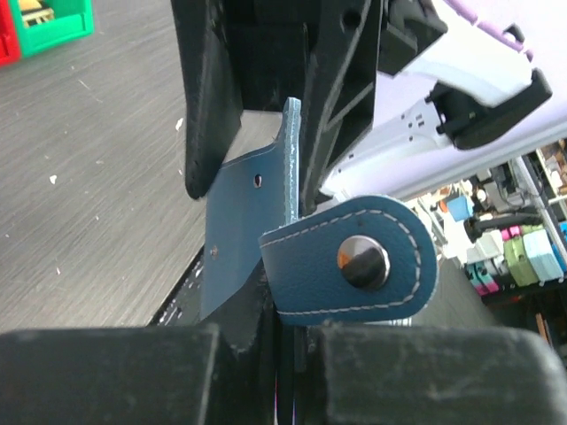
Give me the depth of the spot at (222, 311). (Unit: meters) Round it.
0.09 meters.
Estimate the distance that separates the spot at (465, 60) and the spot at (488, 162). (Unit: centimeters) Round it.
52 centimeters.
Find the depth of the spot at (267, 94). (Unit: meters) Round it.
0.21 meters.
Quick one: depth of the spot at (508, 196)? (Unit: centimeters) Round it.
97 centimeters.
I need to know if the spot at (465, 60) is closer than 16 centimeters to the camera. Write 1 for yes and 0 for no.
0
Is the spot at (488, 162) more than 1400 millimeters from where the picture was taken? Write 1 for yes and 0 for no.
0
